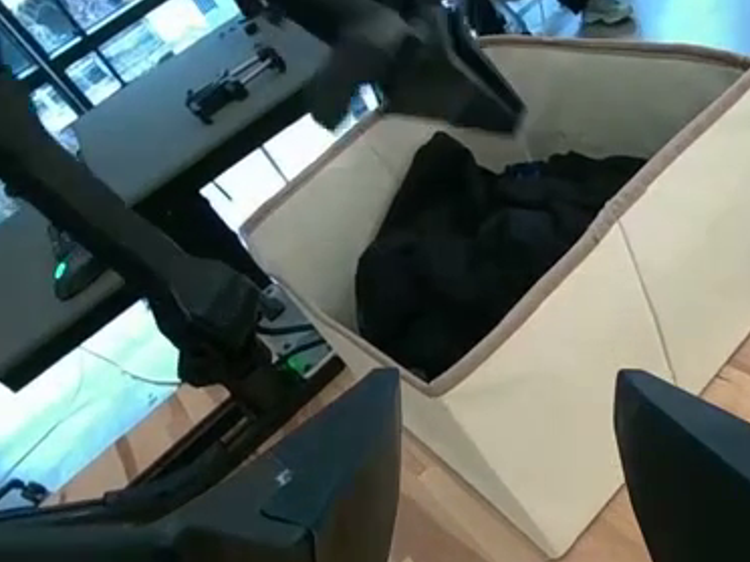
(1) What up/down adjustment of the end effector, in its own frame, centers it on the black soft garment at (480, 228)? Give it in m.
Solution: down: 0.080 meters
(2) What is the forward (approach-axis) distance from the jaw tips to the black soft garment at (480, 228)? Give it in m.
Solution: 0.385 meters
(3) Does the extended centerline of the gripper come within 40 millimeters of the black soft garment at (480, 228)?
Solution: nope
